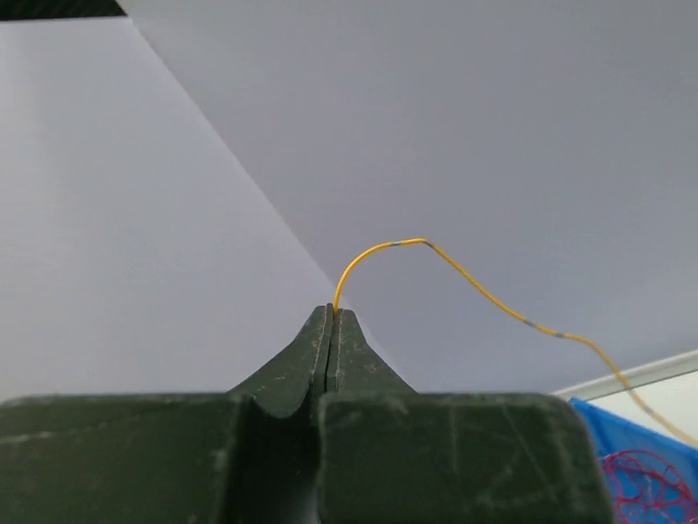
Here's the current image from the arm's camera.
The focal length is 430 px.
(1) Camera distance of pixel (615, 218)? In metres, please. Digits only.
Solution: 0.647
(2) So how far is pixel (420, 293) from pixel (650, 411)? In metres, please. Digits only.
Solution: 0.427
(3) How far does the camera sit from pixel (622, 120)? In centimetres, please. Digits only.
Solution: 57.5
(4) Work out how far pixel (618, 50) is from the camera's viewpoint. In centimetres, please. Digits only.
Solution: 53.3
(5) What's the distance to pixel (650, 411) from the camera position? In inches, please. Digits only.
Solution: 27.7
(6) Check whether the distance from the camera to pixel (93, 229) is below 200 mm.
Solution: No
